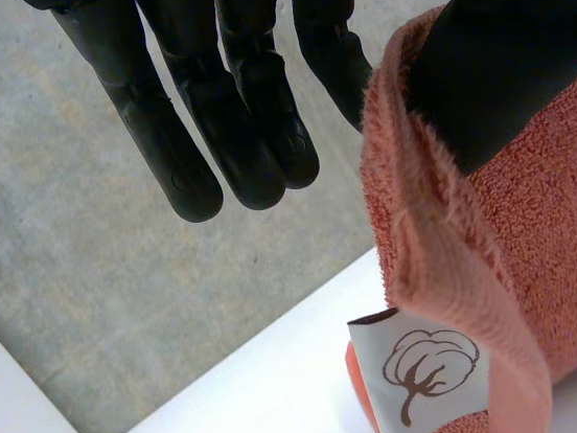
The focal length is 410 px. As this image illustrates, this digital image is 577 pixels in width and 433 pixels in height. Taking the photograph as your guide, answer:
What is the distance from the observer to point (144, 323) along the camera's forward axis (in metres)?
0.635

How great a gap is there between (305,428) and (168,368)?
0.352 metres

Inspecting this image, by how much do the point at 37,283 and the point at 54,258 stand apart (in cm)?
4.3

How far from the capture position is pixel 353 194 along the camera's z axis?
0.687 metres

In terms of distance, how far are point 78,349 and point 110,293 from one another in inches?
3.71

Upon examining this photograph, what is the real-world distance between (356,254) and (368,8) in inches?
16.32

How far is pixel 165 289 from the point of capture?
0.639 m

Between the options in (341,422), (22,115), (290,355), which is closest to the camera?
(341,422)

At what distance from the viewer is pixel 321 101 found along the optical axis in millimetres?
671

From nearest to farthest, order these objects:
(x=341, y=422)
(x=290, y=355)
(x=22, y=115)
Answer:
(x=341, y=422)
(x=290, y=355)
(x=22, y=115)

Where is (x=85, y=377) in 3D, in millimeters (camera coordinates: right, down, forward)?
(-303, 240, 623)

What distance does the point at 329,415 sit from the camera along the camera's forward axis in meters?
0.353

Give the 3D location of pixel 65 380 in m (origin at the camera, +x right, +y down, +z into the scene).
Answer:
(-0.330, 0.242, 0.619)

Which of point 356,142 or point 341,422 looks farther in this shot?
point 356,142

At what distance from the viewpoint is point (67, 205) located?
2.000 ft

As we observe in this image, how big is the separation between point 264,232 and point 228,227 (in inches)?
2.30

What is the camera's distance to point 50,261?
0.609 meters

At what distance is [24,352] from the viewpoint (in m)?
0.606

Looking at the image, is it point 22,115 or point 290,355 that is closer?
point 290,355

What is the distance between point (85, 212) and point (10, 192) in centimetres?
10.1

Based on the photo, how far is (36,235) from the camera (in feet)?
1.982

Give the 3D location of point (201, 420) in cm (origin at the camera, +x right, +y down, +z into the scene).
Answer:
(-10.6, 24.9, 50.3)
